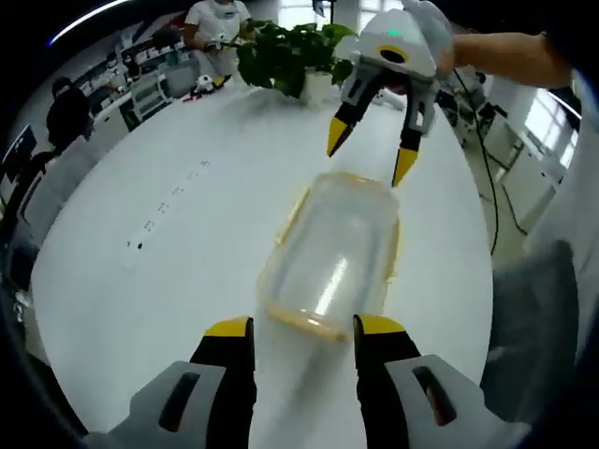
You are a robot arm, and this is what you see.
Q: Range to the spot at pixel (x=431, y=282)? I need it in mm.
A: 231 millimeters
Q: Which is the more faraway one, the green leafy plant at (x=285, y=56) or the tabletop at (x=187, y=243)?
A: The green leafy plant
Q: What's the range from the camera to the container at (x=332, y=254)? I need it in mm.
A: 255 millimeters
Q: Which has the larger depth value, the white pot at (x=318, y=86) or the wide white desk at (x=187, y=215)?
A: The white pot
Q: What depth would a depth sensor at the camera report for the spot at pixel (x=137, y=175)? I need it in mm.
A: 346 millimeters
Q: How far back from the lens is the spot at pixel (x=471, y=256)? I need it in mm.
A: 254 millimeters
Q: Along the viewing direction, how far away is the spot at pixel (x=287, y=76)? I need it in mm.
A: 425 millimeters
